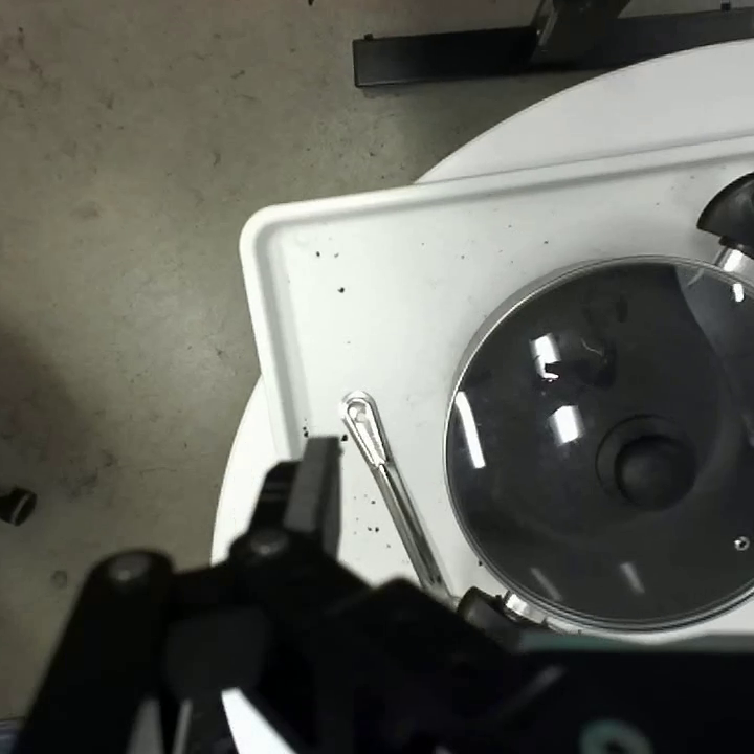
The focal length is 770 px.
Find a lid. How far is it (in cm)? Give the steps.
Position in the image: (634, 335)
Endpoints: (547, 610), (722, 273)
Size in the image = sqrt((722 - 547)^2 + (610 - 273)^2) = 380 px
Physical size ≈ 25.4 cm
Depth = focal length * physical size / size in the image = 770 * 25.4 / 380 = 51.5 cm
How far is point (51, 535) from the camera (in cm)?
161.4
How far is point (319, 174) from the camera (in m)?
1.409
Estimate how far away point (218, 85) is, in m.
1.392
